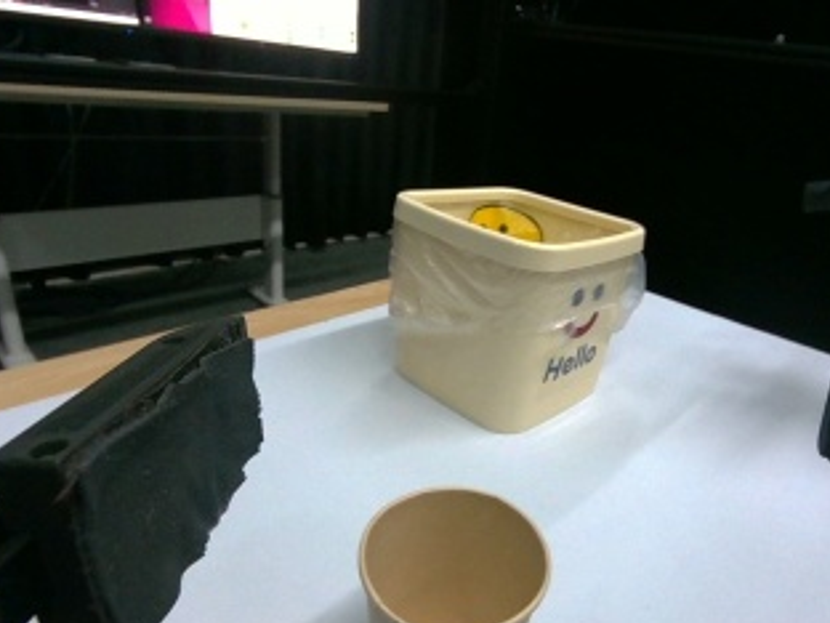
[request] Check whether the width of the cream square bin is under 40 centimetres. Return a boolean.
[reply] true
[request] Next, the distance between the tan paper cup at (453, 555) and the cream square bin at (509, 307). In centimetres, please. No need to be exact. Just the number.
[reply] 18
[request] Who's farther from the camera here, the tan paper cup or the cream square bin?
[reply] cream square bin
